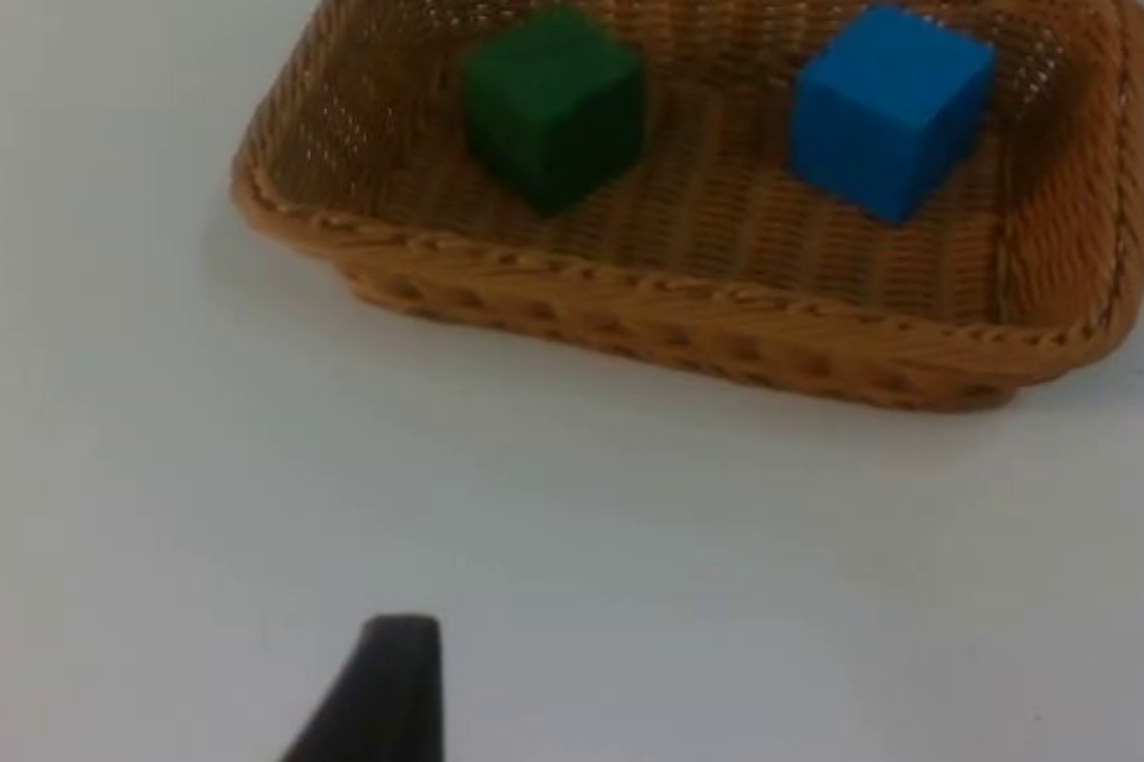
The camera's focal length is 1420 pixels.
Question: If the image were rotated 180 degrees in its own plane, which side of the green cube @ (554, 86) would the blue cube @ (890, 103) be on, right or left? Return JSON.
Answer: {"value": "left"}

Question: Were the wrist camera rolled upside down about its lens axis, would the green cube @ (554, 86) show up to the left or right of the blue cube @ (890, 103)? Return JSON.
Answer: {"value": "right"}

